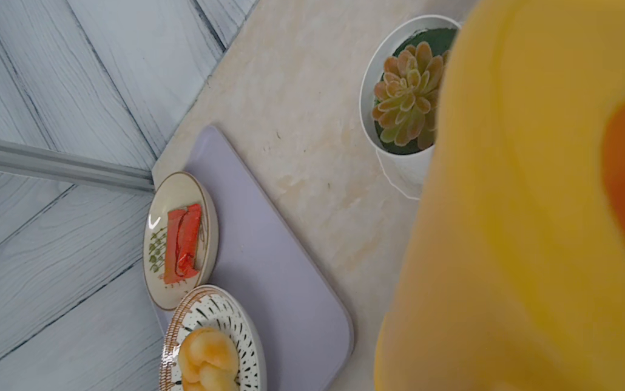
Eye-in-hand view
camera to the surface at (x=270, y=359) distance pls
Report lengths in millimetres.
416 mm
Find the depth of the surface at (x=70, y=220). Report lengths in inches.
25 in
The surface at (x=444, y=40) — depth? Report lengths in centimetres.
25 cm
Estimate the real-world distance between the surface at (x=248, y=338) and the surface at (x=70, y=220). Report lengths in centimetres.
37 cm
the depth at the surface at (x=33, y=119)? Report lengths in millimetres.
634 mm
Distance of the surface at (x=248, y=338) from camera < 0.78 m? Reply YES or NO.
YES
